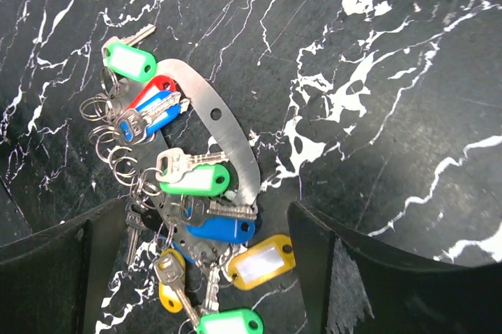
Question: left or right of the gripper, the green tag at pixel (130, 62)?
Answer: Hmm, left.

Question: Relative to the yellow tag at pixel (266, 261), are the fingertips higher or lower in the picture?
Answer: The fingertips are higher in the picture.

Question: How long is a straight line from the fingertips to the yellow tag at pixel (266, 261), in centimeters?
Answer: Looks like 6.3cm.

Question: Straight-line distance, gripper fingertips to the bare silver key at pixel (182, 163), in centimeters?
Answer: It measures 6.2cm.

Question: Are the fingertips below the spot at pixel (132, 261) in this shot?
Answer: No.

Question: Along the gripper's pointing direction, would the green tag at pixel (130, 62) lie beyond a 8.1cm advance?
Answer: yes

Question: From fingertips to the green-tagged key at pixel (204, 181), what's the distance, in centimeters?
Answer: Something like 4.6cm.

